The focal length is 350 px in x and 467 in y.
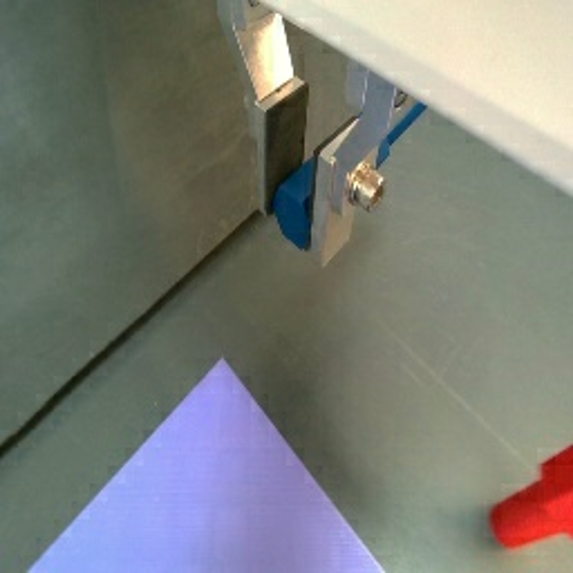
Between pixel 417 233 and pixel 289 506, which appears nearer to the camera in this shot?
pixel 289 506

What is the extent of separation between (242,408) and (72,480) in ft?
0.348

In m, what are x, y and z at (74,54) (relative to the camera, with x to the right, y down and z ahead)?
(-0.109, -0.094, 0.185)

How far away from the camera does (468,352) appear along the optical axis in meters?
0.205

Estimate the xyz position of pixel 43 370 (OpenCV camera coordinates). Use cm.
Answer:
(-12.4, 3.2, 18.2)

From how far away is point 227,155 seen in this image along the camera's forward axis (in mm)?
233

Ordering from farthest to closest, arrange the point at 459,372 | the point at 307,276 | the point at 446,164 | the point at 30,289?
the point at 446,164 > the point at 307,276 > the point at 459,372 > the point at 30,289

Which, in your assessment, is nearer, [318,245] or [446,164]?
[318,245]

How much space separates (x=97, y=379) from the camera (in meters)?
0.199

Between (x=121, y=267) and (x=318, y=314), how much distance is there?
0.387ft

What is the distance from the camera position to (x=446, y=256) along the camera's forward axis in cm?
23.7

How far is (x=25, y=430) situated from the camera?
186 mm

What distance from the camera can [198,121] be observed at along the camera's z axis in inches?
8.72

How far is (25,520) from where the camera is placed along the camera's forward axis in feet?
0.547

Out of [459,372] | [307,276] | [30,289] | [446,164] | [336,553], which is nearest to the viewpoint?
[336,553]

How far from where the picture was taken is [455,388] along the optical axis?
0.195m

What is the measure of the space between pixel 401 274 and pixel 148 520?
0.593 ft

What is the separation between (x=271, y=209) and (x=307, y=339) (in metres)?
0.077

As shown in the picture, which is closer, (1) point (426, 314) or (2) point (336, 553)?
(2) point (336, 553)

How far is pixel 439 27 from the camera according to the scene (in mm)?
60

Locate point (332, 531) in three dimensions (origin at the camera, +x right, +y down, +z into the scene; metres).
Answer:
(0.017, 0.060, 0.116)

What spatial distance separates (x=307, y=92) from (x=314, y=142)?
0.133 meters

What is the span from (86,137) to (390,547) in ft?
0.722
